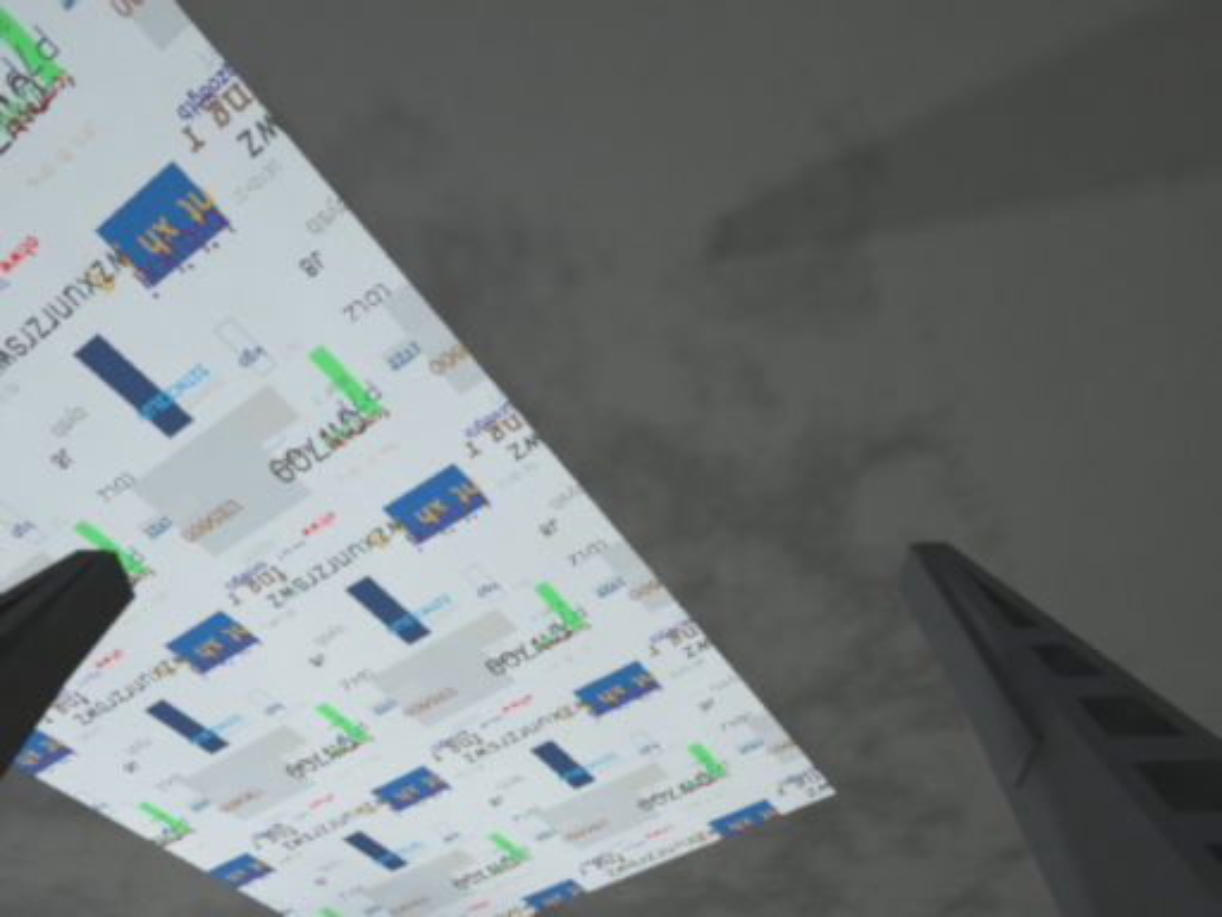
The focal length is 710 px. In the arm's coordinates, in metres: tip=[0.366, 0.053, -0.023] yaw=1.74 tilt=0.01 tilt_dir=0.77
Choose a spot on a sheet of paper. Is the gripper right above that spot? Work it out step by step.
Sheet of paper: pixel (318, 526)
Where the gripper would land: (546, 356)
Error right in the picture ≈ -0.061 m
Error up in the picture ≈ -0.047 m
Picture right, in the arm's axes = (cos(yaw), sin(yaw)) = (cos(1.74), sin(1.74)) = (-0.168, 0.986)
Picture up, in the arm's axes = (-sin(yaw), cos(yaw)) = (-0.986, -0.168)
Move = error right · picture right + error up · picture up = -0.061 · (-0.168, 0.986) + (-0.047) · (-0.986, -0.168) = (0.057, -0.052) m
Target = tip + move = (0.366, 0.053) + (0.057, -0.052) = (0.423, 0.001) m
Distance to move = √(0.057² + (-0.052)²) = 0.077 m
Lined up (within 0.02 m)? 0.077 ≥ 0.02, so no
